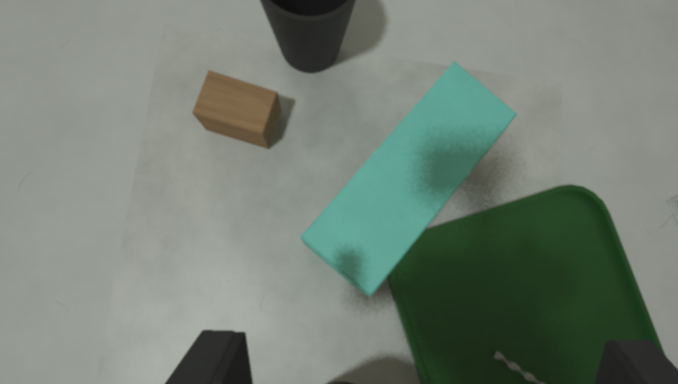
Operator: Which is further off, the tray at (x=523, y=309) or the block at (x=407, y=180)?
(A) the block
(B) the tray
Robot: B
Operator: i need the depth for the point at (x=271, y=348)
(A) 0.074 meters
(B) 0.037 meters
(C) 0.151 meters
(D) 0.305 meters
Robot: D
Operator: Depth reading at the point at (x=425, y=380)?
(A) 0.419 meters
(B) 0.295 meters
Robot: B
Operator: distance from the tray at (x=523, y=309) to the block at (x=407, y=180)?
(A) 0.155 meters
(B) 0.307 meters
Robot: A
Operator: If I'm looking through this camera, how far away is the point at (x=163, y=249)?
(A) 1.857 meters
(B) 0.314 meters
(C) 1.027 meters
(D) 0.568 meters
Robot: B
